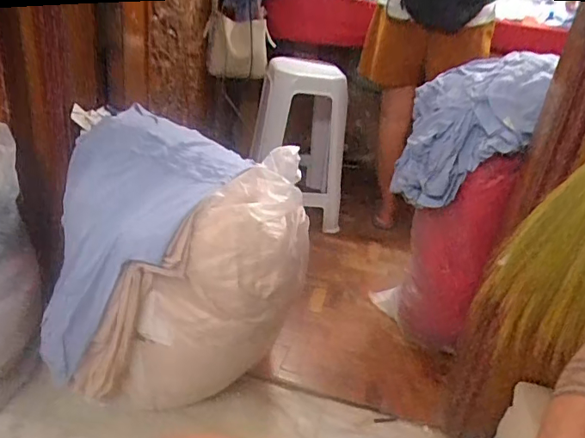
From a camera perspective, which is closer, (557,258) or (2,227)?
(557,258)

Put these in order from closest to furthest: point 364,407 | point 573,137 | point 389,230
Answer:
point 573,137
point 364,407
point 389,230

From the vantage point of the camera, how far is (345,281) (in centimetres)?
171.0

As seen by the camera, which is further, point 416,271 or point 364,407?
point 416,271

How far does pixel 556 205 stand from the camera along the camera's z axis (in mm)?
873

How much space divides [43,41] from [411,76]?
4.347 ft

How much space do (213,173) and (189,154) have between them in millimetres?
86

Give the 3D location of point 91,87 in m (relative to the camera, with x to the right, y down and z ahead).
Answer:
(-0.419, -0.275, 1.044)

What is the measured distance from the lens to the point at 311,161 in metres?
2.33

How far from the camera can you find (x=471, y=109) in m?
1.07

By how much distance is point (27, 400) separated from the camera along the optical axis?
3.598 feet

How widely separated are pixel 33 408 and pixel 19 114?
63.4 centimetres

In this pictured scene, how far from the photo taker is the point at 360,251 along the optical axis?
1.89 meters

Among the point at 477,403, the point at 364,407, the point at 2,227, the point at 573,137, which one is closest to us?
the point at 573,137

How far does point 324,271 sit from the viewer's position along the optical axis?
5.645 feet

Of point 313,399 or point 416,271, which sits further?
point 416,271

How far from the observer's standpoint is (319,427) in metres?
1.18

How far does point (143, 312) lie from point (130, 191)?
247mm

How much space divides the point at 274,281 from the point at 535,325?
514 mm

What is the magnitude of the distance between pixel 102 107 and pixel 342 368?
88.8 cm

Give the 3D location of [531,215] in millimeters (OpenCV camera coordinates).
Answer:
(430, -5, 902)

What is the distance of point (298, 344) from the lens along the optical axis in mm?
1434

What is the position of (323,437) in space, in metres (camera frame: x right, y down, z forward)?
(0.071, 0.509, 1.165)
